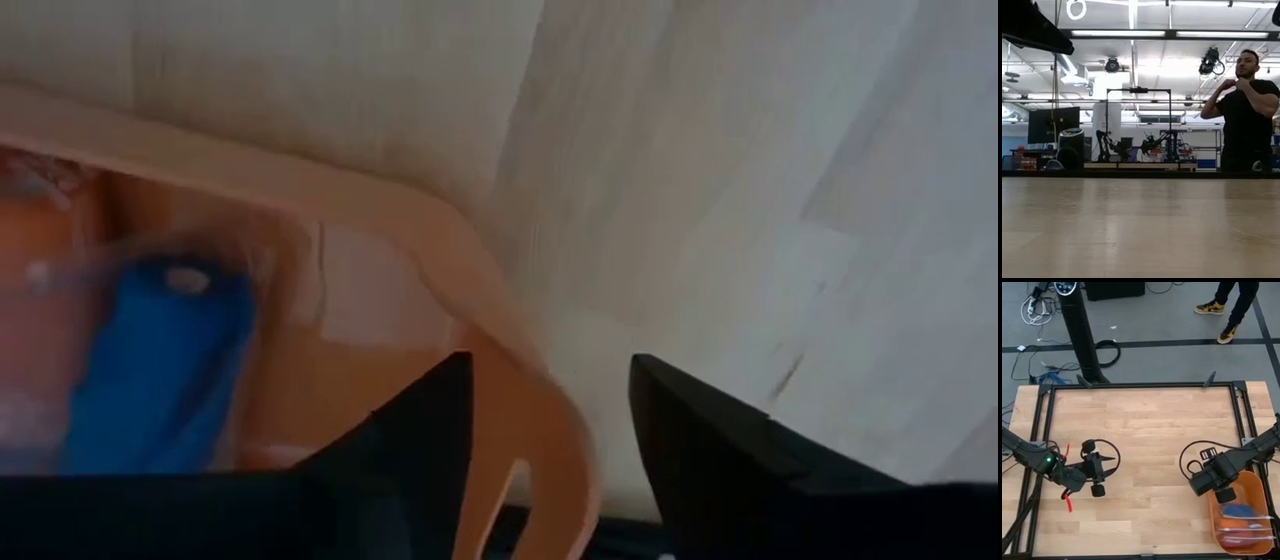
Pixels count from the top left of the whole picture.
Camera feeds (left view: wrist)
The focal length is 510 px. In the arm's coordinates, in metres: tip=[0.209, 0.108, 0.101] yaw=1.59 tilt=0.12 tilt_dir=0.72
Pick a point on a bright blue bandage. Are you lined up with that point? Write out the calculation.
Bright blue bandage: at (157, 365)
Going straight down, the gripper lands at: (510, 216)
Error right in the image ~ -0.121 m
Error up in the image ~ -0.032 m
Image right, in the arm's axes = (cos(yaw), sin(yaw)) = (cos(1.59), sin(1.59)) = (-0.019, 1.000)
Image up, in the arm's axes = (-sin(yaw), cos(yaw)) = (-1.000, -0.019)
Move = error right * image right + error up * image up = -0.121 * (-0.019, 1.000) + (-0.032) * (-1.000, -0.019) = (0.034, -0.120) m
New position = tip + move = (0.209, 0.108) + (0.034, -0.120) = (0.243, -0.012) m
Length of the move = sqrt(0.034**2 + (-0.120)**2) = 0.125 m
Lined up (within 0.02 m)? 0.125 >= 0.02, so no
